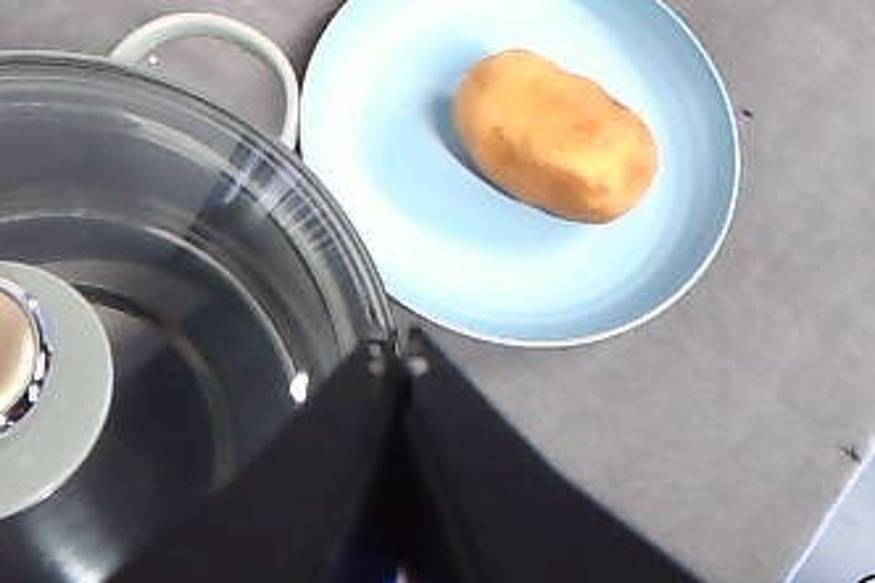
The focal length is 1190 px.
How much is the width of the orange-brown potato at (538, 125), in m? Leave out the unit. 0.060
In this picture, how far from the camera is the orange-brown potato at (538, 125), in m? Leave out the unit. 0.503
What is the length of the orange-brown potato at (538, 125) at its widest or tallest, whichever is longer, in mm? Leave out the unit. 92
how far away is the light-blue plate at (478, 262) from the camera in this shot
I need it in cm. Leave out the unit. 52.6
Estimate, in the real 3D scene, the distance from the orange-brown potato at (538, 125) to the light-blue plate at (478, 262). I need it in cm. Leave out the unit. 6.9
